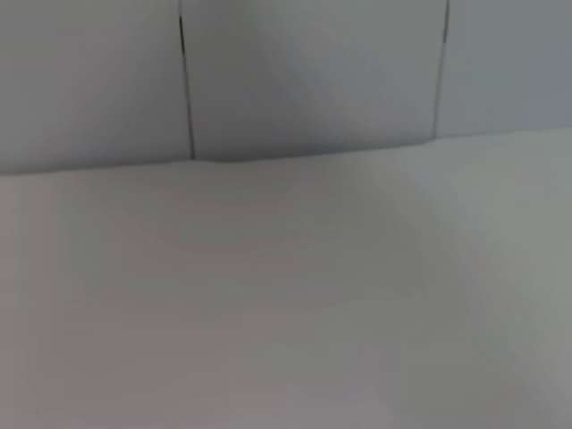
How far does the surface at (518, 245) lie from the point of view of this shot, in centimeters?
58.1 cm

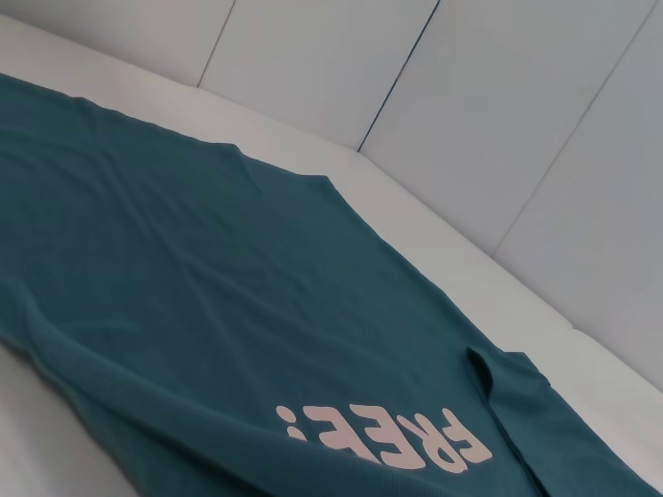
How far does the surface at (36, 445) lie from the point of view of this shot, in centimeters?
26.0 cm

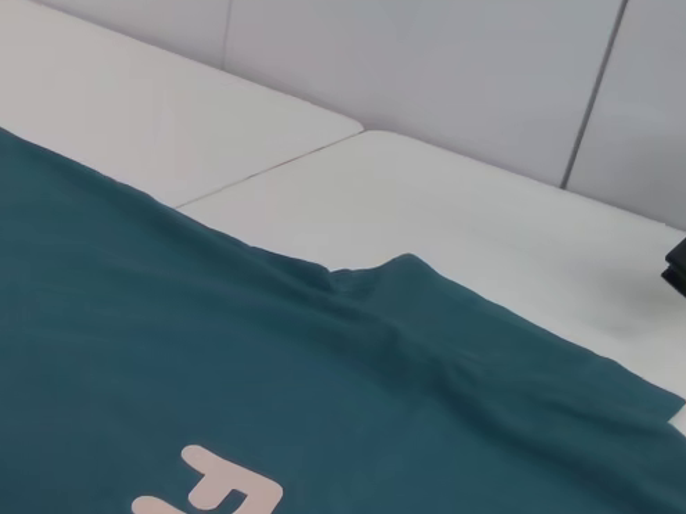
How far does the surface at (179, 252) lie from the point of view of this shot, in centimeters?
51.2 cm

